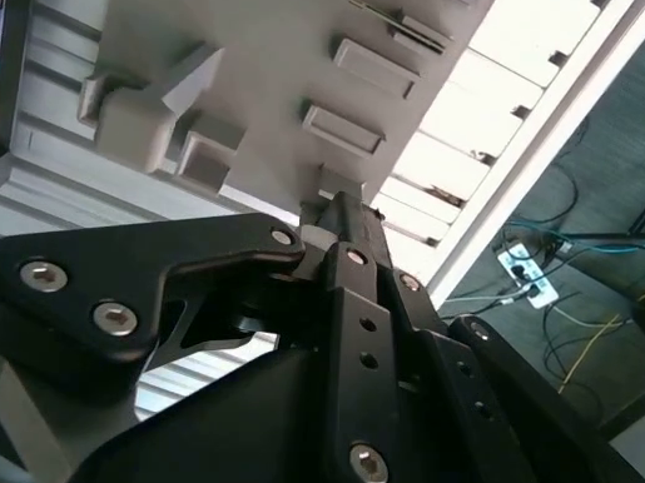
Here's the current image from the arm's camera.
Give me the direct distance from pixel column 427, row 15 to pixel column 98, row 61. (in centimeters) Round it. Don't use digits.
twenty-two centimetres
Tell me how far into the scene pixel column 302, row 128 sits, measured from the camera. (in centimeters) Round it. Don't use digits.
thirty-five centimetres
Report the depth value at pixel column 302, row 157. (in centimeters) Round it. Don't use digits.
thirty-six centimetres
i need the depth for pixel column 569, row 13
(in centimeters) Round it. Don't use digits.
thirty-one centimetres
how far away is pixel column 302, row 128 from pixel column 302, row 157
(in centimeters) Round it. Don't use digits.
two centimetres
